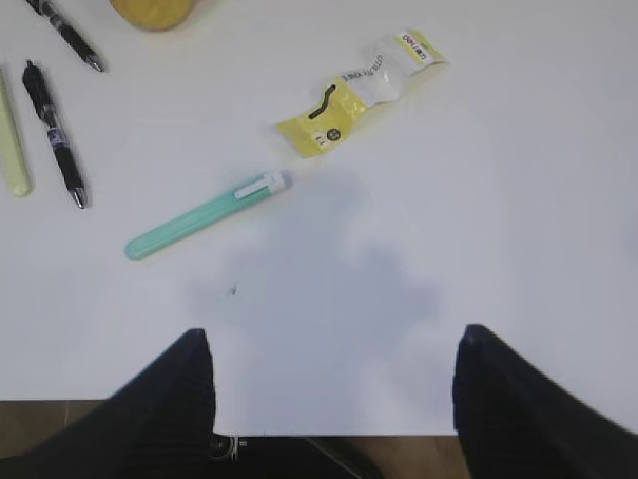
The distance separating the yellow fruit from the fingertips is 14.9 inches.
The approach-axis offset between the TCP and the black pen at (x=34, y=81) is 13.6 inches.
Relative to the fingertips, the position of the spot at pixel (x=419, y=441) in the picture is lower.
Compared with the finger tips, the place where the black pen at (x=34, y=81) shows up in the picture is higher.
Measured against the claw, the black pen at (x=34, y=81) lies left.
